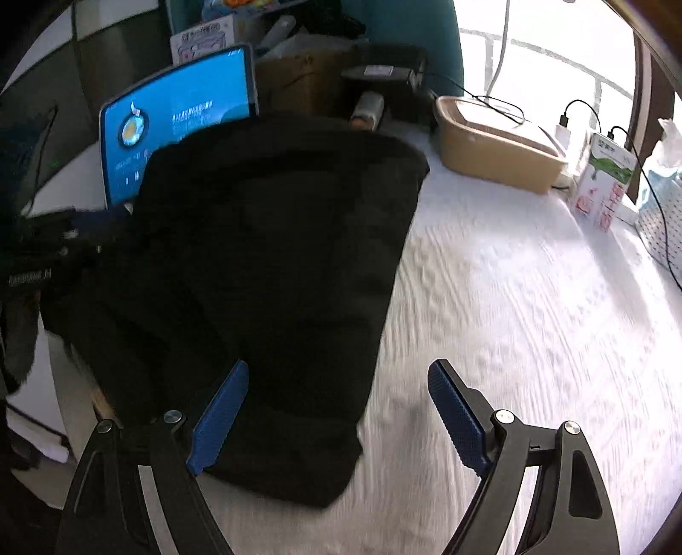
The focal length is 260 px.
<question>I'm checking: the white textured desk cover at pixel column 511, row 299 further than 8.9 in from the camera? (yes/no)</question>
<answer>No.</answer>
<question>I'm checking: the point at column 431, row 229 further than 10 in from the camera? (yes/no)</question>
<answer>No.</answer>
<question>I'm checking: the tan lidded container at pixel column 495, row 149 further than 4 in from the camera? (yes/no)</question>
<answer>Yes.</answer>
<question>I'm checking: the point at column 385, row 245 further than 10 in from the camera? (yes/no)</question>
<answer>No.</answer>
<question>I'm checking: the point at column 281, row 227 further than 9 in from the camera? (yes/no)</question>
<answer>No.</answer>
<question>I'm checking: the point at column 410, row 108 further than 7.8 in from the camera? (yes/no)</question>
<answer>Yes.</answer>
